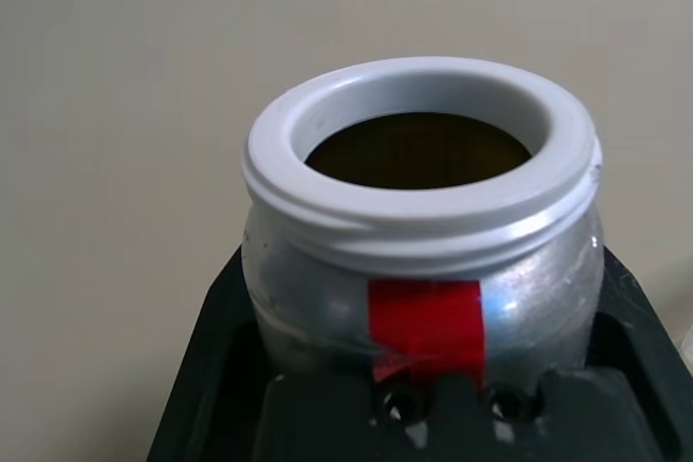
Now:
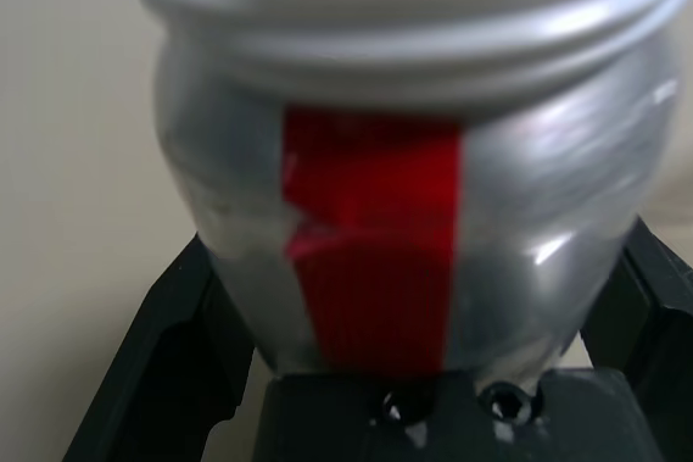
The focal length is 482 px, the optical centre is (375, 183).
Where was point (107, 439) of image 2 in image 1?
on the gripper
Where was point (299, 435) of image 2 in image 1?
on the gripper
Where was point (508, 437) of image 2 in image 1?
on the gripper
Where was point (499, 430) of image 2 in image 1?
on the gripper
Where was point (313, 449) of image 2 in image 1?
on the gripper
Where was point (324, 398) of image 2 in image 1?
on the gripper
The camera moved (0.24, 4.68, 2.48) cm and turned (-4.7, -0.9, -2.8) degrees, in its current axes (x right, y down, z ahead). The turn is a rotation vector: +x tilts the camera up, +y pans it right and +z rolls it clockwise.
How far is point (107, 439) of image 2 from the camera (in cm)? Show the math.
In image 1: it moves with the camera, so can't triangulate
Depth by eye ≈ 6.2 cm
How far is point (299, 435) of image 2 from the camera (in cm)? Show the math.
In image 1: it moves with the camera, so can't triangulate
Depth by eye ≈ 5.7 cm
